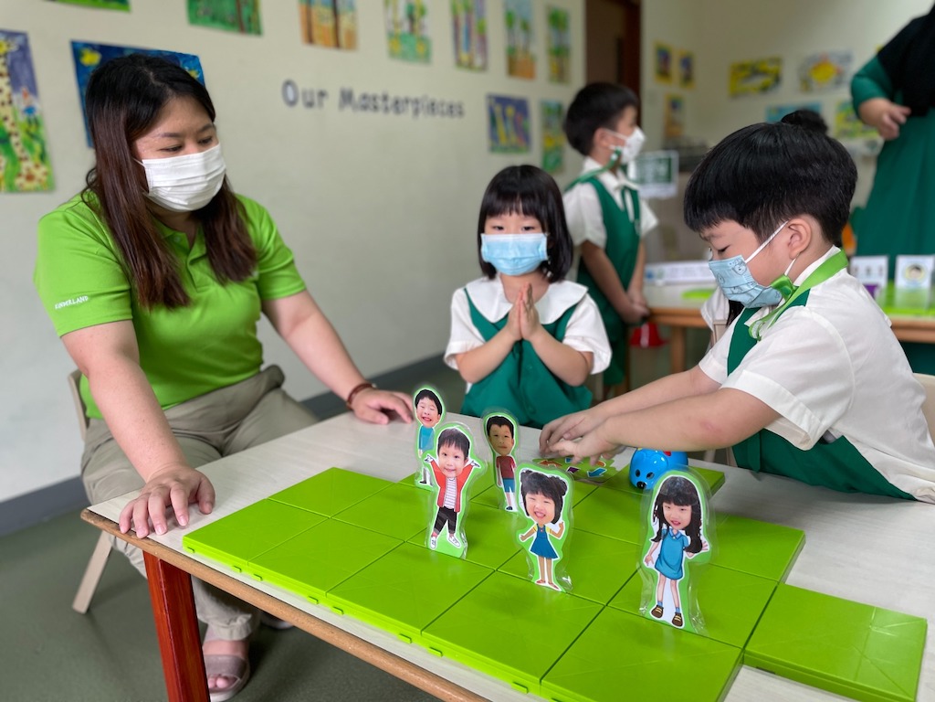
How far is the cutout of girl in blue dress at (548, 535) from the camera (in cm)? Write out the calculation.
Edge pixels: (545, 467), (545, 587)
Physical size ≈ 12.9 cm
Size in pixels = 587 − 467 = 120 px
Focal length ≈ 690 px
Depth = focal length × physical size / size in pixels = 690 × 12.9 / 120 = 74.2 cm
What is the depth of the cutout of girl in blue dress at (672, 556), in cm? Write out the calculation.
Edge pixels: (685, 470), (669, 625)
Physical size ≈ 15.1 cm
Size in pixels = √((685 − 669)² + (625 − 470)²) = 156 px
Depth = focal length × physical size / size in pixels = 690 × 15.1 / 156 = 66.8 cm
